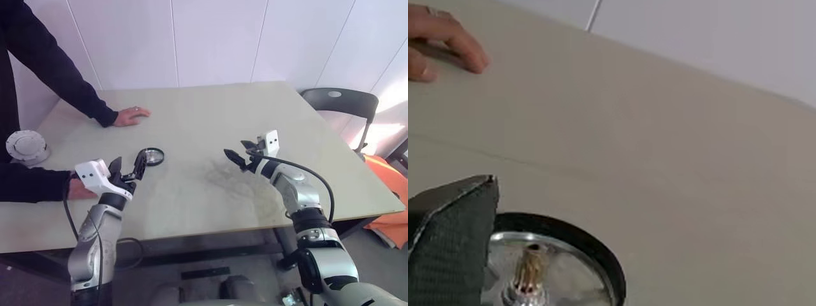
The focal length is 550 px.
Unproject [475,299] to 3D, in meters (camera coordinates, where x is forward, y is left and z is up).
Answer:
(0.095, 0.023, -0.025)

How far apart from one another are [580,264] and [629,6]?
0.486 m

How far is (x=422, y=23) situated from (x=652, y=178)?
20.2 cm

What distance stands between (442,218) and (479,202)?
0.018 metres

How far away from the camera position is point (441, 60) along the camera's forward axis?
45.7cm

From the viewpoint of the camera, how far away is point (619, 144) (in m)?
0.444

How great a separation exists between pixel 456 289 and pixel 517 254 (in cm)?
18.6

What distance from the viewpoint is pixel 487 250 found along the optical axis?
10.2 cm

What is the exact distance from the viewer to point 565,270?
276 millimetres

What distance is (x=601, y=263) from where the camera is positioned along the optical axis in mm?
281

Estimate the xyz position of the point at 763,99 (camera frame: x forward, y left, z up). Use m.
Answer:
(0.769, -0.215, 0.075)

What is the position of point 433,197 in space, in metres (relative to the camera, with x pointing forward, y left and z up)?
(0.086, 0.027, -0.007)

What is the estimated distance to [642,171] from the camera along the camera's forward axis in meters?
0.417

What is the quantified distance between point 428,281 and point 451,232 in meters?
0.010

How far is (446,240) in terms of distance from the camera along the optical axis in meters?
0.080

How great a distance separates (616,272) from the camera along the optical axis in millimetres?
273

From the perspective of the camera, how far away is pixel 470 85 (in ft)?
1.441
